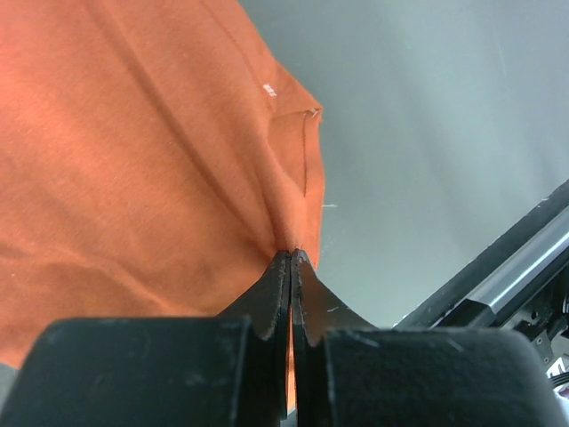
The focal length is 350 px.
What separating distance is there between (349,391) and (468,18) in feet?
0.786

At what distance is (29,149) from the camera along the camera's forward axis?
12.3cm

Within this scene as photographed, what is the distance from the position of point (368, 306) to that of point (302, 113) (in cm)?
11.6

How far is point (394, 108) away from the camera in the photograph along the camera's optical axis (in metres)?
0.191

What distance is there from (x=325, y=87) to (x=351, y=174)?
0.153 ft

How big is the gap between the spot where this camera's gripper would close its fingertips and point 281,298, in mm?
57

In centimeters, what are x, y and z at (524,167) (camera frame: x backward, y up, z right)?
(-24.1, 3.3, 16.5)

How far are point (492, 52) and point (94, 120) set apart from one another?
226 millimetres

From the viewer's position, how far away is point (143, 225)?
0.141 metres

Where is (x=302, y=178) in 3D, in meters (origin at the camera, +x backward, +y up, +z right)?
(-0.168, 0.017, 0.007)

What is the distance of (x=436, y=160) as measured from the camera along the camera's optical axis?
0.208 metres

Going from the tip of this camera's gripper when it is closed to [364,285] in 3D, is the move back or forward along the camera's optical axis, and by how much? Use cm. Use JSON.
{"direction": "forward", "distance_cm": 5.1}

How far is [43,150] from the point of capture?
12.4 centimetres

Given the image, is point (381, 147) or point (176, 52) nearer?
point (176, 52)

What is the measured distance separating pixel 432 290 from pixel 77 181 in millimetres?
205

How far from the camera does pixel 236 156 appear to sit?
0.147 metres

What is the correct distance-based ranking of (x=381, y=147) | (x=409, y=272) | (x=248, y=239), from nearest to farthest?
1. (x=248, y=239)
2. (x=381, y=147)
3. (x=409, y=272)

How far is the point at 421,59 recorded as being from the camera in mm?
194

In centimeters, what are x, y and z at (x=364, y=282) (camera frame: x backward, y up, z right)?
(-20.0, -3.9, 4.3)

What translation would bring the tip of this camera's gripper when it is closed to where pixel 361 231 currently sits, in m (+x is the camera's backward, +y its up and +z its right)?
(-0.045, 0.009, 0.039)

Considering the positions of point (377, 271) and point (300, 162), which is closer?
point (300, 162)

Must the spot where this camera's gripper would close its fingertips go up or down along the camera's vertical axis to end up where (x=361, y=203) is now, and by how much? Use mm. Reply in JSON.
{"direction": "up", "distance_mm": 25}

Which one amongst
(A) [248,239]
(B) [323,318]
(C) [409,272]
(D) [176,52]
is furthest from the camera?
(C) [409,272]

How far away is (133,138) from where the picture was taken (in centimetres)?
13.6

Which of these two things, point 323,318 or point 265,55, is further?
point 265,55

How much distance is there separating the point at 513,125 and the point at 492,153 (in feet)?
0.084

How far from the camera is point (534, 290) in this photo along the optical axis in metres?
0.255
